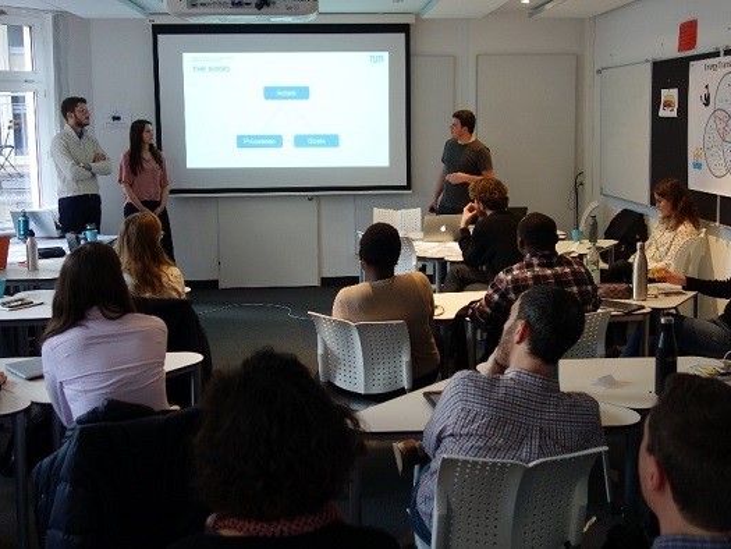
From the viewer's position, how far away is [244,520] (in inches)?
70.2

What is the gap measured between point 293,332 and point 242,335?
1.36ft

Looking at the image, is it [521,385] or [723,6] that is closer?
[521,385]

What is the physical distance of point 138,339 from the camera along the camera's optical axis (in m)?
3.79

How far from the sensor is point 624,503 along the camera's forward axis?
4.24 metres

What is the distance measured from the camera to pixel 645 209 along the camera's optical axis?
958 centimetres

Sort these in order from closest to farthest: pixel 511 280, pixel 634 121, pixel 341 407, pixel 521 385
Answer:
pixel 341 407 < pixel 521 385 < pixel 511 280 < pixel 634 121

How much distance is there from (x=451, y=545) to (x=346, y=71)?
27.2 feet

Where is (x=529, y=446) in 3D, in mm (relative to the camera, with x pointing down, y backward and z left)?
(475, -2973, -453)

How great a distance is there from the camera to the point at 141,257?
520cm

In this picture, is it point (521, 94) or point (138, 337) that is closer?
point (138, 337)

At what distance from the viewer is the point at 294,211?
11130 mm

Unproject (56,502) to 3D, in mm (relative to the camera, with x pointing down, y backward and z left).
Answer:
(627, -2977, 851)

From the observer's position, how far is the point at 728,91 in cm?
758

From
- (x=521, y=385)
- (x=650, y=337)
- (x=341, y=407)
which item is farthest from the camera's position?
(x=650, y=337)

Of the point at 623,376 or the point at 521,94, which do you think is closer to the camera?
the point at 623,376

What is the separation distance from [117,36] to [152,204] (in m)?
1.97

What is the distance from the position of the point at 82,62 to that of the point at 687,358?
25.9 feet

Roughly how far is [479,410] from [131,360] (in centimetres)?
138

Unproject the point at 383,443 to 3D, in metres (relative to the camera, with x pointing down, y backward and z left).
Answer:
(0.91, -5.80, -0.10)

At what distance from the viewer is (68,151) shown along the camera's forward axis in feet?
30.5

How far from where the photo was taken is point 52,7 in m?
10.0

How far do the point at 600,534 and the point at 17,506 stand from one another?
2387 mm
